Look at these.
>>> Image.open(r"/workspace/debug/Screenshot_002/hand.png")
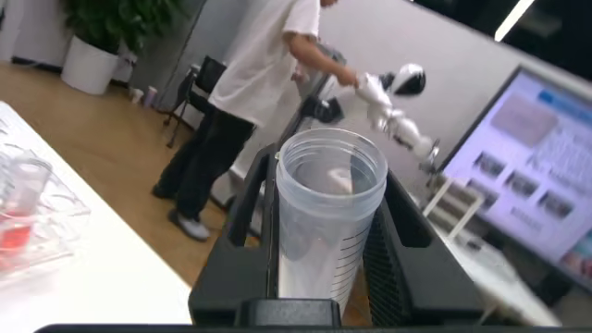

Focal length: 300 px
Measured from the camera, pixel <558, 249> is 2.23 meters away.
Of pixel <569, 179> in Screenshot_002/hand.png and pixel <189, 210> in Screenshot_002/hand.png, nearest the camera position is pixel <189, 210> in Screenshot_002/hand.png.
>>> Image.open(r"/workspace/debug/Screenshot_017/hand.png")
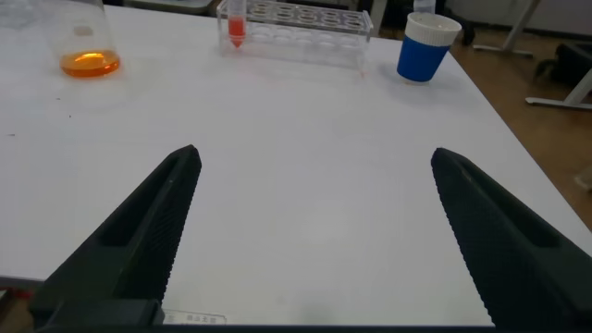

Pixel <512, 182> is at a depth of 0.34 meters.
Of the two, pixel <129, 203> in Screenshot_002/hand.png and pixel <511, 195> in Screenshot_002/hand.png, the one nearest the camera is pixel <129, 203> in Screenshot_002/hand.png.
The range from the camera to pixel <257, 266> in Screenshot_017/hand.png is 0.24 meters.
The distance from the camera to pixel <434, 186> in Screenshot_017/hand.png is 0.33 meters.
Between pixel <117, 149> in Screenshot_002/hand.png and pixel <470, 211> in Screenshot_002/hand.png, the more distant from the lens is pixel <117, 149> in Screenshot_002/hand.png.
